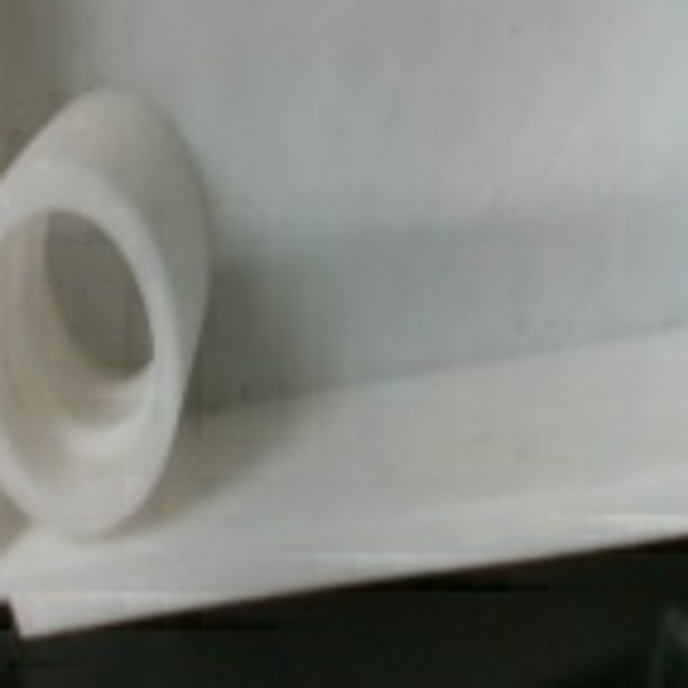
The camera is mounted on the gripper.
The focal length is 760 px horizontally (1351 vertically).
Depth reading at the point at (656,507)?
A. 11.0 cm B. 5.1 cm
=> A
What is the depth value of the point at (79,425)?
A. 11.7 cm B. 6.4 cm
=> A
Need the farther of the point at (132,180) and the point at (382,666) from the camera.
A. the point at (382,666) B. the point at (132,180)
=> A
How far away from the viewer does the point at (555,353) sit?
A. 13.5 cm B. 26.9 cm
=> A
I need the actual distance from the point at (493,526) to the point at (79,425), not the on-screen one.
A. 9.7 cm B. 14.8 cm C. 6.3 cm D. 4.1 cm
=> C
